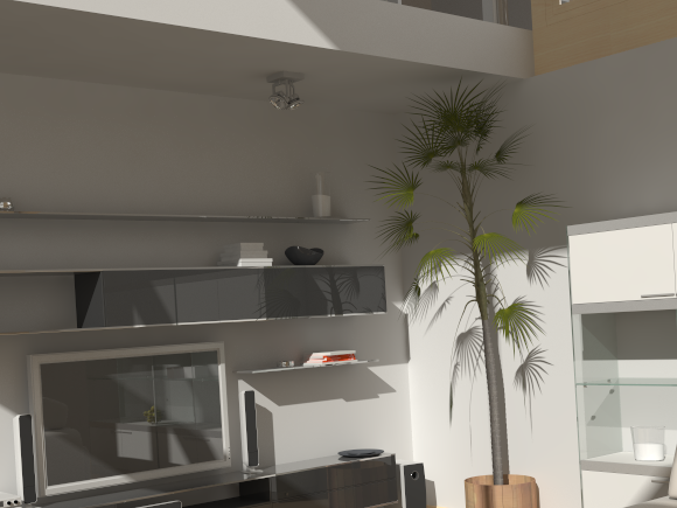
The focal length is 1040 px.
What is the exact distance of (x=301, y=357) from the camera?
648 cm

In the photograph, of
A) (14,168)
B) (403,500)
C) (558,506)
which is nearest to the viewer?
(14,168)

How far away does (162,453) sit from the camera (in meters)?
5.63

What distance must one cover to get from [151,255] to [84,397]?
36.4 inches

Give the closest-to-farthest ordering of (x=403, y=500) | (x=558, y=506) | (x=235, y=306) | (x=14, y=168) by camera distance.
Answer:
(x=14, y=168) < (x=235, y=306) < (x=558, y=506) < (x=403, y=500)

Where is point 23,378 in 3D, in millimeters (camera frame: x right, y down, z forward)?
(-1624, 642, 5211)

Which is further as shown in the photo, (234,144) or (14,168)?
(234,144)

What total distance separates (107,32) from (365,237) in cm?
268

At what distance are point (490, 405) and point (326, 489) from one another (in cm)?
110

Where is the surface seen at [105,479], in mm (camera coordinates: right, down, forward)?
(-1240, 1200, 5378)

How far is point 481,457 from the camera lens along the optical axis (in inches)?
261

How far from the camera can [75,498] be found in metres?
5.34

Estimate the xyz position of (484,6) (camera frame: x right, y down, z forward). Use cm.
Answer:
(86, -146, 638)

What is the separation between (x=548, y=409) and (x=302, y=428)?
4.88 feet

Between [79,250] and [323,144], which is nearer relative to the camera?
[79,250]

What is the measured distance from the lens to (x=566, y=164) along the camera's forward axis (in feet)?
20.3

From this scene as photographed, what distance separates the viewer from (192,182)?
19.8ft

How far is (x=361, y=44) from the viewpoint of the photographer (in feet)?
18.1

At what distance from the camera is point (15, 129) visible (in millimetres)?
5322

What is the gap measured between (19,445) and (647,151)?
367 centimetres

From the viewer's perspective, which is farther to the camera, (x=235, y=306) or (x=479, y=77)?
(x=479, y=77)

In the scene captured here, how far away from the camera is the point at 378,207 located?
23.1ft

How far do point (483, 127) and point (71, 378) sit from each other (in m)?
2.73
